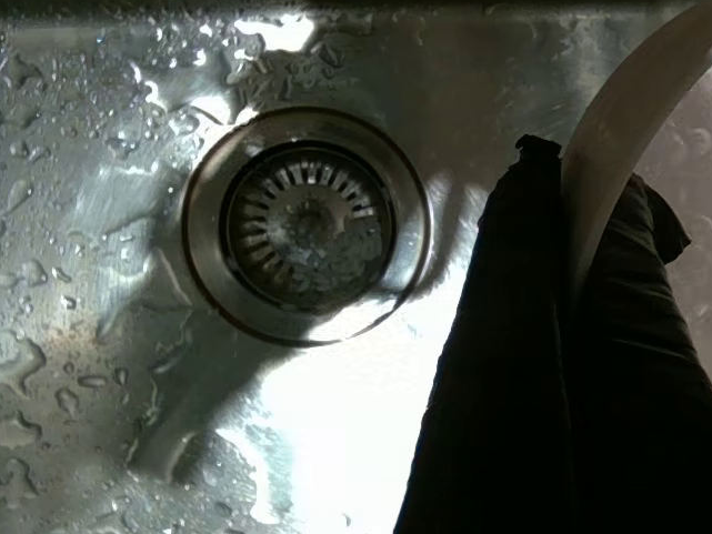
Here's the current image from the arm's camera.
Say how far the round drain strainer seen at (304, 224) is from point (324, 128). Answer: 0.047m
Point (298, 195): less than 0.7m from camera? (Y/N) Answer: Y
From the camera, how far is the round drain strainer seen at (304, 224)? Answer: 0.355m
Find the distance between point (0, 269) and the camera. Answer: 0.348m
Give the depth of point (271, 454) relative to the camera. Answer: 0.372m
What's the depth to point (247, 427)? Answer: 0.369m
